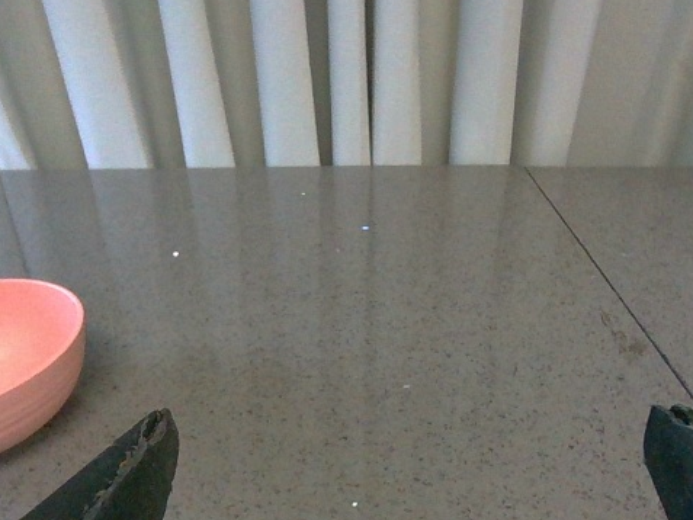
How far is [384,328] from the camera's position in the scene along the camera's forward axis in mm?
406

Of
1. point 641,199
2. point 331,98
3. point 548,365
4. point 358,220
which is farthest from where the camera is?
point 331,98

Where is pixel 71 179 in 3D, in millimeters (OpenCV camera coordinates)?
(-329, -96, 695)

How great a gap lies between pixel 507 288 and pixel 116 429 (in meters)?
0.299

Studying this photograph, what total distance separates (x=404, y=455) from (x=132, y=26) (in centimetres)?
60.5

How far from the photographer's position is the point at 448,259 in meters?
0.502

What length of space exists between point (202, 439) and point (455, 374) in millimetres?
157

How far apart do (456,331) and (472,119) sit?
0.384 m

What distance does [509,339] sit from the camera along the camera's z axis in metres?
0.393

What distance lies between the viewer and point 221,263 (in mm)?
501

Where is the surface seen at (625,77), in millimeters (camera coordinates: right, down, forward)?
(335, -219, 703)

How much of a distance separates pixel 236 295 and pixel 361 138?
1.094 feet

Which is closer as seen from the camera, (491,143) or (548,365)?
(548,365)

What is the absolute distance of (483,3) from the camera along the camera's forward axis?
64.6cm

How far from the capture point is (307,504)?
27.3 centimetres

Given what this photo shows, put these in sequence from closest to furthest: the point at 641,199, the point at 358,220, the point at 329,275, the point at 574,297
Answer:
the point at 574,297
the point at 329,275
the point at 358,220
the point at 641,199

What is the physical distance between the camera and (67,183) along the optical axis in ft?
2.233

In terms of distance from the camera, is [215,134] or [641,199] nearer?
[641,199]

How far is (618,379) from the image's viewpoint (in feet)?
1.158

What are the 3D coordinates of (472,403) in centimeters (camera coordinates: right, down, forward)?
(7.4, 8.4, 33.6)

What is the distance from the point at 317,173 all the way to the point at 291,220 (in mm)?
132

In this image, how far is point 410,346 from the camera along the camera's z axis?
38.8 cm

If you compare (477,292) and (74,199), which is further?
(74,199)
